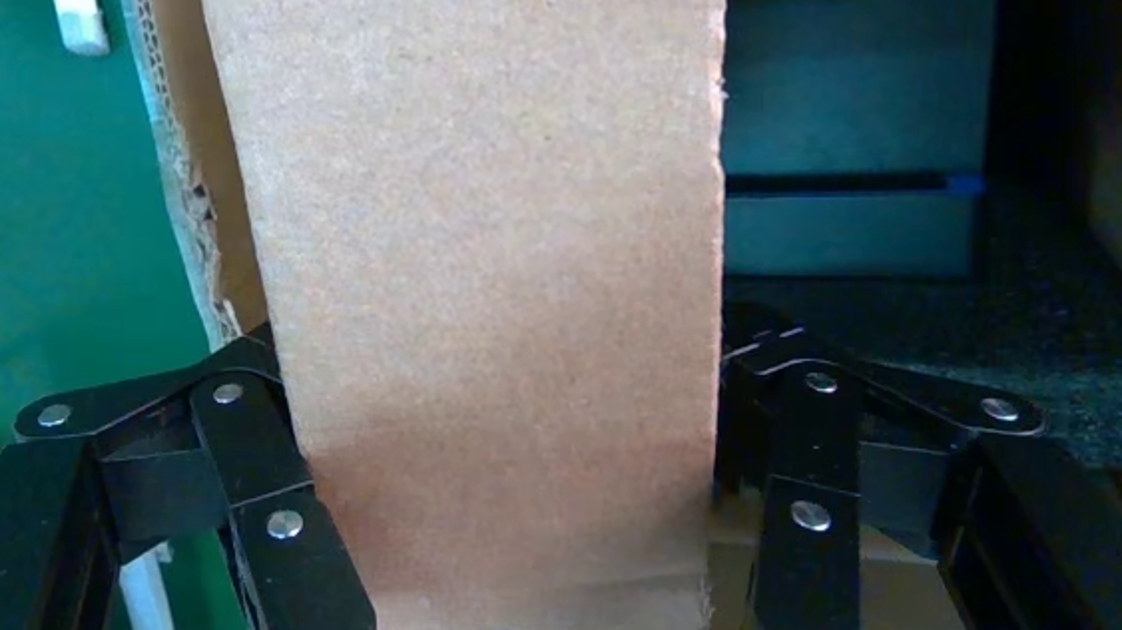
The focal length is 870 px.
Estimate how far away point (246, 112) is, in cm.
10.0
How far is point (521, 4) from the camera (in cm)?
9.3
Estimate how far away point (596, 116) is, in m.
0.10
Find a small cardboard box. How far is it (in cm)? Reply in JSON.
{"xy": [489, 158], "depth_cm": 10.0}
